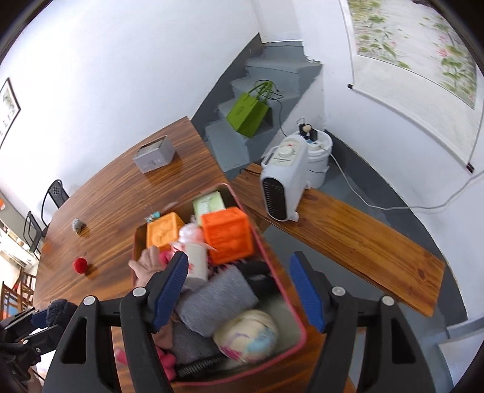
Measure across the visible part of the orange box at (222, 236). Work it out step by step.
Physical size ≈ 5.3 cm
Edge pixels: (205, 241), (250, 229)
Size in the image = √((250 − 205)² + (241 − 229)²) = 47 px
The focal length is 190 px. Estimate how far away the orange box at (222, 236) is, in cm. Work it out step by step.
Distance from the camera = focal length × physical size / size in the image = 190 × 5.3 / 47 = 21.4 cm
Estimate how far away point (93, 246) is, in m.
0.38
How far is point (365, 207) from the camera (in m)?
1.02
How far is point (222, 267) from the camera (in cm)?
21.2
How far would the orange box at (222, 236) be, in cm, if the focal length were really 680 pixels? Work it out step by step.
Distance from the camera = focal length × physical size / size in the image = 680 × 5.3 / 47 = 76.7 cm
